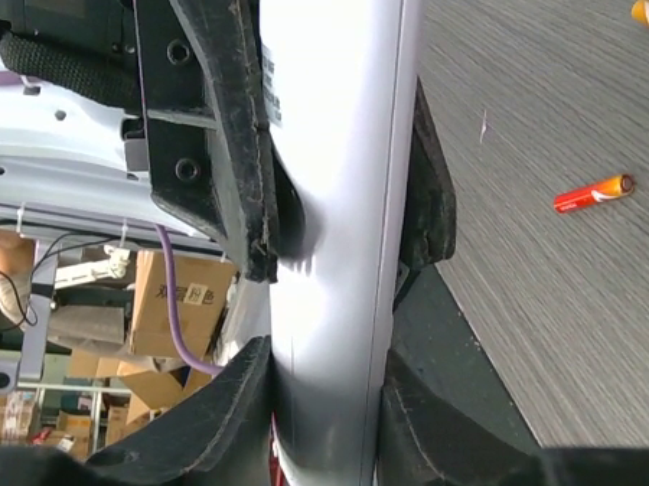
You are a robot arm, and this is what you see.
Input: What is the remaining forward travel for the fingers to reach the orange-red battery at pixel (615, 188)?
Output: 12.5cm forward.
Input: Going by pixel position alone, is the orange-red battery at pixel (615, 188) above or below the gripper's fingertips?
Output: Above.
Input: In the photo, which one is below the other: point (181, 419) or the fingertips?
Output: Point (181, 419).
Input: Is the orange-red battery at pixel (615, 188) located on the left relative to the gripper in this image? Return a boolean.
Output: False
